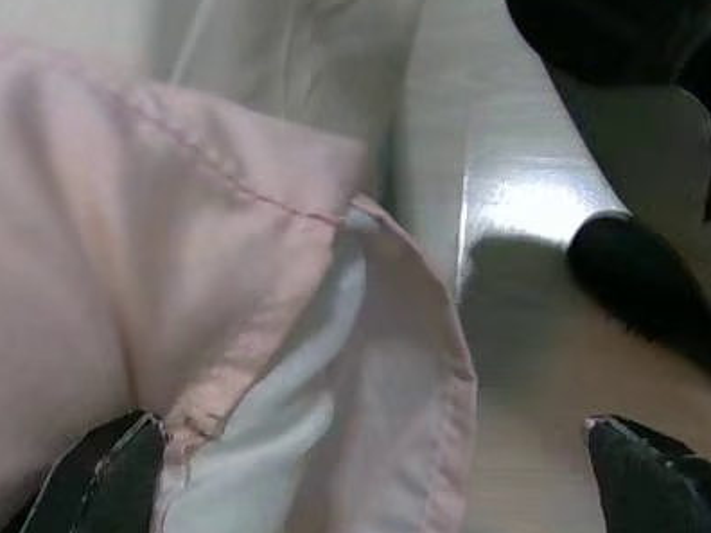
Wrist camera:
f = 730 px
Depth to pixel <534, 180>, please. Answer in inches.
The estimated depth of pixel <534, 180> from the camera is 27.7 inches.
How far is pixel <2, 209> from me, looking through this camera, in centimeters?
Pixel <2, 209> sits 9.5 centimeters from the camera.
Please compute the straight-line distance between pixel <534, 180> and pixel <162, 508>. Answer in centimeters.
As the crow flies, pixel <534, 180> to pixel <162, 508> is 64.1 centimeters.
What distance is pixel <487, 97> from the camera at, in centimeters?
Seen from the camera, pixel <487, 97> lies at a depth of 73.4 centimeters.
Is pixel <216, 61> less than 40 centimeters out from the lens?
Yes.
